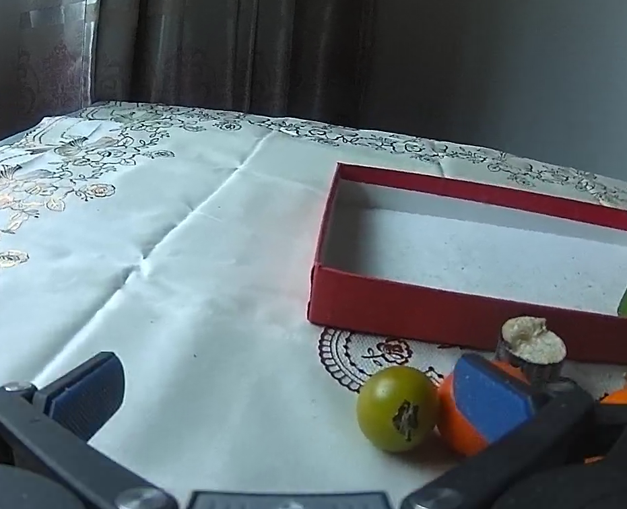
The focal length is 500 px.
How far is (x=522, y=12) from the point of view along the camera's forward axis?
1.03 metres

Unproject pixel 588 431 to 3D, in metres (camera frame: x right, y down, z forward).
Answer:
(0.057, 0.037, 0.088)

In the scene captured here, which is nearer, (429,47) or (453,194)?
(453,194)

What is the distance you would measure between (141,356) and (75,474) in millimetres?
163

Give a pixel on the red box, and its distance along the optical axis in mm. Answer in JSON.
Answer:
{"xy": [453, 304], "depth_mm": 243}

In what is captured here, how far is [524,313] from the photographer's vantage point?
0.784 ft

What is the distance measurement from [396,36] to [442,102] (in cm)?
21.7

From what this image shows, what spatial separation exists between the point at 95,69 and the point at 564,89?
1.00 meters

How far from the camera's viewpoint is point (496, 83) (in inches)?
44.60

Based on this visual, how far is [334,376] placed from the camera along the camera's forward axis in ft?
0.76

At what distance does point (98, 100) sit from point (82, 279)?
533 millimetres

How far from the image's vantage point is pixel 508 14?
41.57 inches

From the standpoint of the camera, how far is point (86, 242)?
12.07 inches

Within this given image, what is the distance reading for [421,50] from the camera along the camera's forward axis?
1219 mm

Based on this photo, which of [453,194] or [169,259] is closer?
[169,259]

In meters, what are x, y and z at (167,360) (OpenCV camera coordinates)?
(-0.067, 0.050, 0.223)

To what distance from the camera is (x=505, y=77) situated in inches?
43.94

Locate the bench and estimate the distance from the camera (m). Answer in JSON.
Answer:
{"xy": [143, 294], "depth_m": 0.266}

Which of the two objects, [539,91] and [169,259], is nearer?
[169,259]
